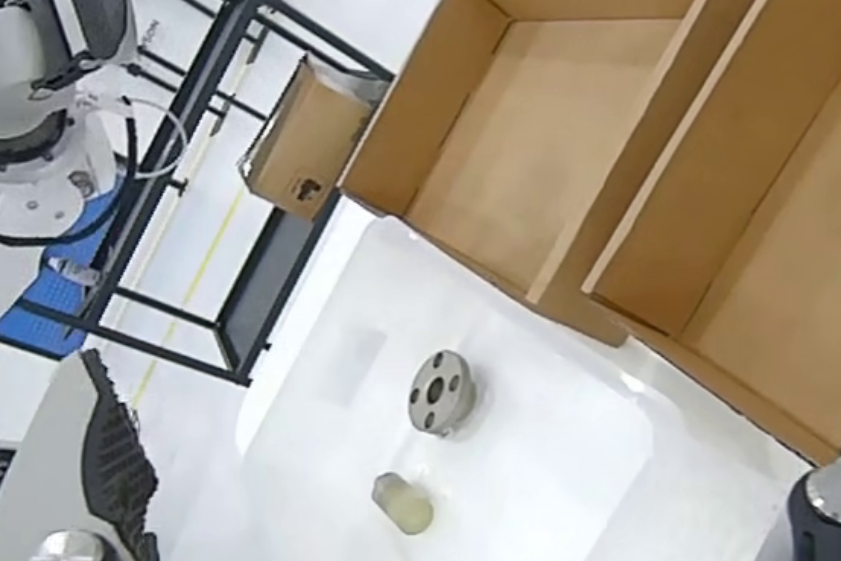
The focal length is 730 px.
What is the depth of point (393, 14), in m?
2.729
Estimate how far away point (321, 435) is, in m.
0.500
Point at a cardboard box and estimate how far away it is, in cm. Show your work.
Position in the image: (311, 134)
Edges: (272, 203), (343, 72)
Size in pixels = sqrt((343 - 272)^2 + (203 - 72)^2) = 149 px
Physical size: about 30.2 cm
Distance = focal length * physical size / size in pixels = 730 * 30.2 / 149 = 148.0 cm
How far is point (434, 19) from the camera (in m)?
0.598
